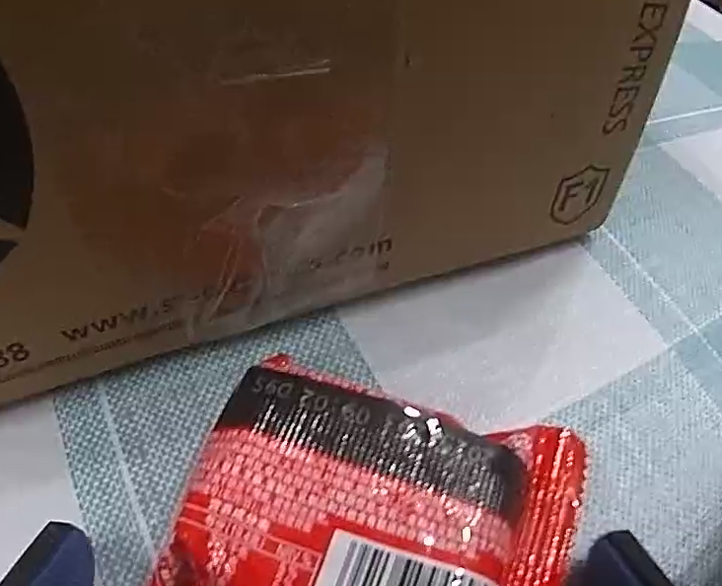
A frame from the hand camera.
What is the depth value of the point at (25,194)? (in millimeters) Somewhere near 115 mm.
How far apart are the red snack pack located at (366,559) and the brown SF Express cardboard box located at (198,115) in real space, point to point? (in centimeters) approx 9.5 cm
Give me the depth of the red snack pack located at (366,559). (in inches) Estimated at 4.2 in.
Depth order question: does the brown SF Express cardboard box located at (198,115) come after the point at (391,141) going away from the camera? no
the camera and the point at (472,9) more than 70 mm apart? yes
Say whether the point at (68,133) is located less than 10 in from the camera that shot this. yes
